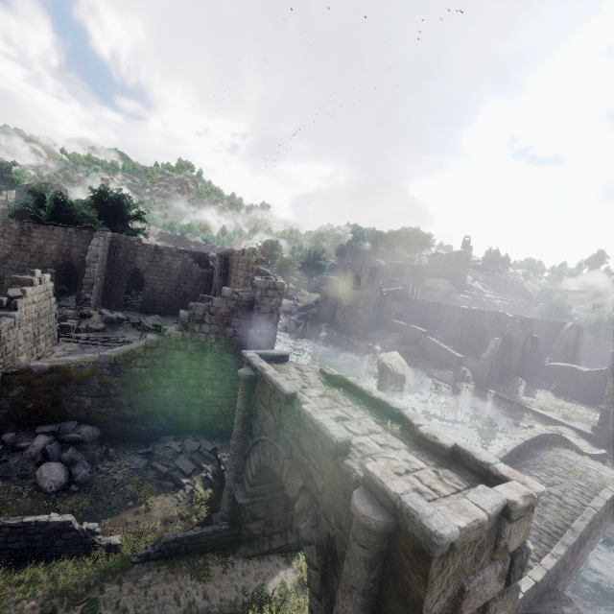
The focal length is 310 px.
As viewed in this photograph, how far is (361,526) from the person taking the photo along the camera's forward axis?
14.0 ft

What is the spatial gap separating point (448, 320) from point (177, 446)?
48.0m

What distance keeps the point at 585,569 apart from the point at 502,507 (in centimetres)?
1776

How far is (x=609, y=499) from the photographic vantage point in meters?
12.7

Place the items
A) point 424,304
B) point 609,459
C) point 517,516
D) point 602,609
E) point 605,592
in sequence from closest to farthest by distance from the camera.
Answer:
point 517,516 < point 602,609 < point 605,592 < point 609,459 < point 424,304

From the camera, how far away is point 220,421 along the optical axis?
14.2m

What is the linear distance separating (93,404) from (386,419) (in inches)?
446

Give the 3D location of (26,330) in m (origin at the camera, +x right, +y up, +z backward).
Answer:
(-12.03, -1.01, -13.16)

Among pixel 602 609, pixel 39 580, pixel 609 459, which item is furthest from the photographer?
pixel 609 459

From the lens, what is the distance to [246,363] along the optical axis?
9.76 metres

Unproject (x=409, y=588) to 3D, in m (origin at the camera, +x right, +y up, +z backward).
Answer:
(1.28, -3.54, -3.86)

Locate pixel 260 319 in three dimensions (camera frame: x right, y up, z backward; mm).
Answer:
(-2086, -581, -13766)

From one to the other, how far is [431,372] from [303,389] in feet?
109

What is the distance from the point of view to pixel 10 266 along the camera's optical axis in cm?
2548

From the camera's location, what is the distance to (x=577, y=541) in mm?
11805

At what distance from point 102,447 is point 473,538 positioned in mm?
12687

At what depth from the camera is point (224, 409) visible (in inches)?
556

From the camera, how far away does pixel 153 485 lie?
416 inches

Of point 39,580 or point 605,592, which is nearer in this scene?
point 39,580

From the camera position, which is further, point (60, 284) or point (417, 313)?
point (417, 313)

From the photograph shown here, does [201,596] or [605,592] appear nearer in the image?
[201,596]

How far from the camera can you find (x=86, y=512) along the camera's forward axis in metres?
9.04

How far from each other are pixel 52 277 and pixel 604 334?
85.7 meters
